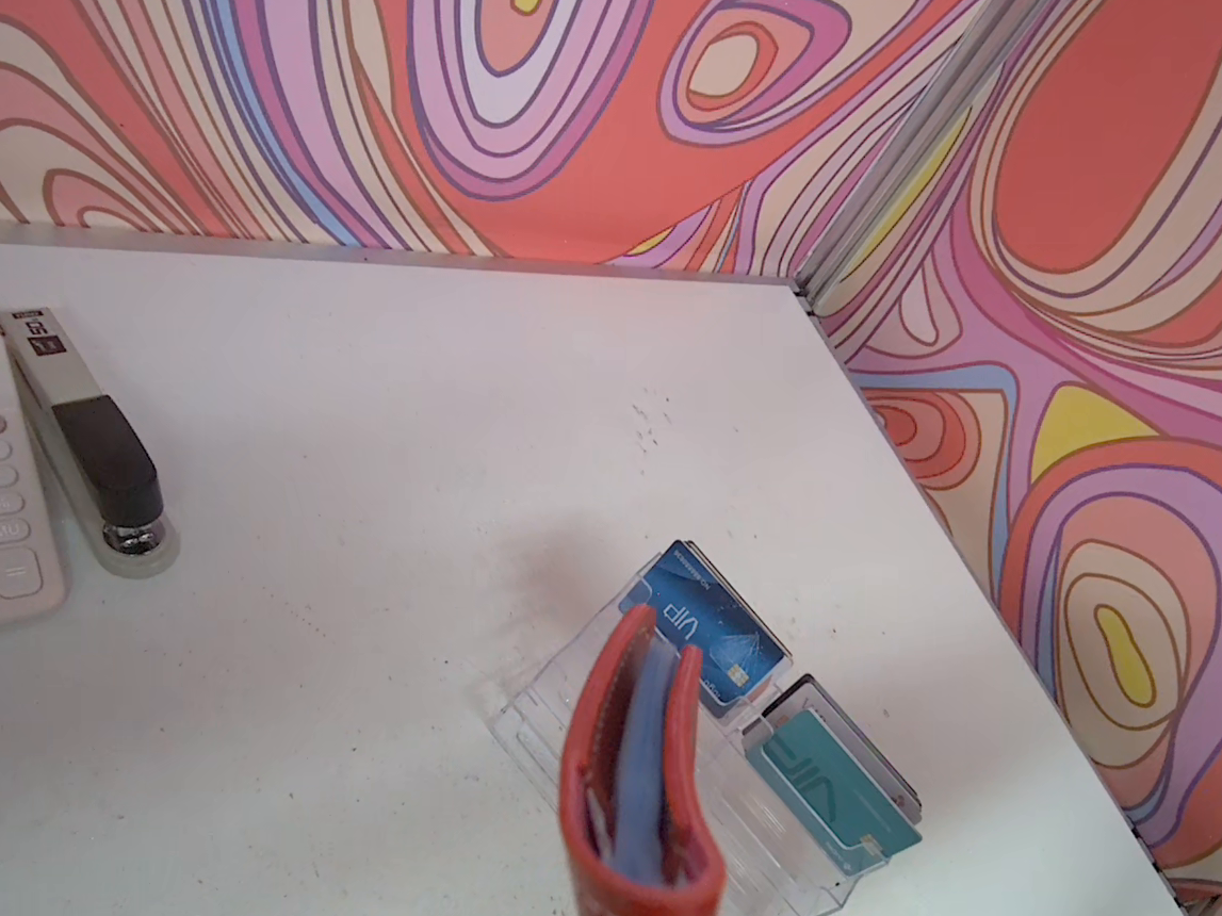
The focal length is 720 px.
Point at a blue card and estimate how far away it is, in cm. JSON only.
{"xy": [701, 614], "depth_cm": 40.2}
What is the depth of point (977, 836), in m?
0.542
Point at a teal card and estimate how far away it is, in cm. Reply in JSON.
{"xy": [800, 759], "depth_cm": 38.6}
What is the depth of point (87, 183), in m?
0.473
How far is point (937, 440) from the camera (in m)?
0.798
